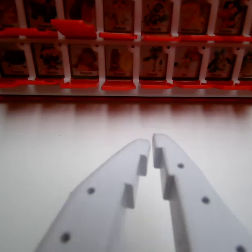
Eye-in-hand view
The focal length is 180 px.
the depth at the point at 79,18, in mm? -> In camera coordinates, the point at 79,18 has a depth of 152 millimeters.
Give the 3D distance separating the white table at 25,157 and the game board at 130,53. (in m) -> The 3D distance between the white table at 25,157 and the game board at 130,53 comes to 0.13 meters.
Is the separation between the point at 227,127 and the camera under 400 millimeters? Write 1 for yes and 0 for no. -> 1
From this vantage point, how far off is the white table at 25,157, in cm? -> From the viewpoint of this photo, the white table at 25,157 is 16 centimeters away.
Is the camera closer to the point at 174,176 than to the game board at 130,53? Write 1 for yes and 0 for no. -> 1
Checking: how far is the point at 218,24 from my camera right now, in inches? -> Relative to the camera, the point at 218,24 sits at a depth of 6 inches.
